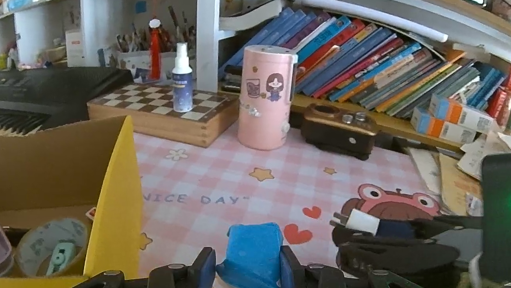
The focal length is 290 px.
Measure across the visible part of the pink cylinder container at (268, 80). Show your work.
Actual span: about 8.0 cm
Edges: (240, 95), (290, 100)
Span in pixels = sqrt((290 - 240)^2 + (100 - 95)^2) = 50 px
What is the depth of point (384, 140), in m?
0.577
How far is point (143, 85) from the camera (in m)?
0.602
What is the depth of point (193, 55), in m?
0.721
